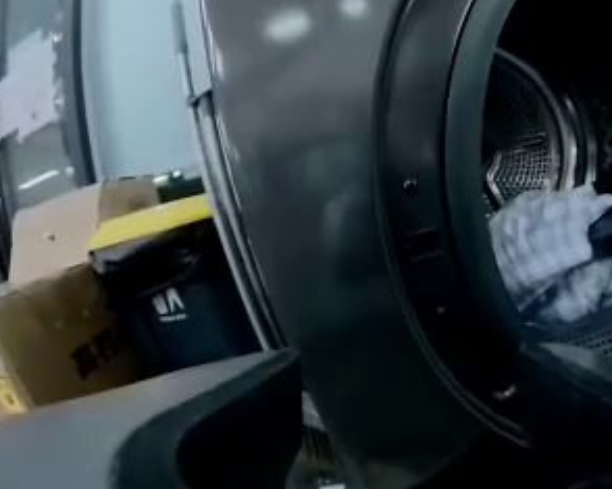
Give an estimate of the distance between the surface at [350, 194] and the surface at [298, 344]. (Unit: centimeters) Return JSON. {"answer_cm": 8.4}
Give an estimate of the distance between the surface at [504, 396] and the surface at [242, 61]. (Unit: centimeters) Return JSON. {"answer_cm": 24.3}
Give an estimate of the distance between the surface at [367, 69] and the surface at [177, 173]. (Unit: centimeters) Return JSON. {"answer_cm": 144.5}
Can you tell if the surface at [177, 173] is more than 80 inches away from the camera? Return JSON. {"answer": false}
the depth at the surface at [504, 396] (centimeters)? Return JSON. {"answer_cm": 16.8}
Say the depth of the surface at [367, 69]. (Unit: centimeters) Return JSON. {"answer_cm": 12.7}
